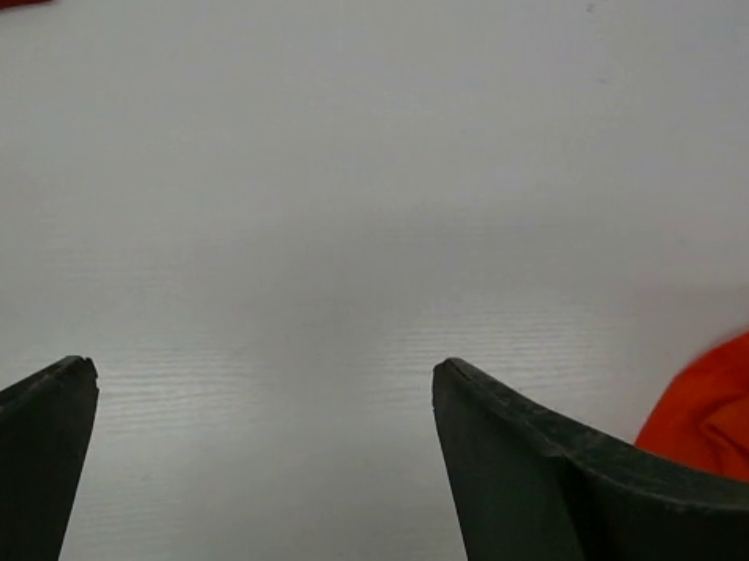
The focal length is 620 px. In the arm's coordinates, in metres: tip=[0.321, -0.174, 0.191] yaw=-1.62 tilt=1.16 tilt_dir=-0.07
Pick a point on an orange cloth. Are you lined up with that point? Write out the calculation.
Orange cloth: at (719, 419)
Where the gripper would land, going straight down: (260, 424)
Error right in the image ≈ 0.233 m
Error up in the image ≈ -0.001 m
Image right, in the arm's axes = (cos(yaw), sin(yaw)) = (cos(-1.62), sin(-1.62)) = (-0.049, -0.999)
Image up, in the arm's axes = (-sin(yaw), cos(yaw)) = (0.999, -0.049)
Move = error right * image right + error up * image up = 0.233 * (-0.049, -0.999) + (-0.001) * (0.999, -0.049) = (-0.012, -0.233) m
Target = tip + move = (0.321, -0.174) + (-0.012, -0.233) = (0.309, -0.407) m
Length of the move = sqrt((-0.012)^2 + (-0.233)^2) = 0.233 m
Lined up (within 0.02 m)? 0.233 >= 0.02, so no
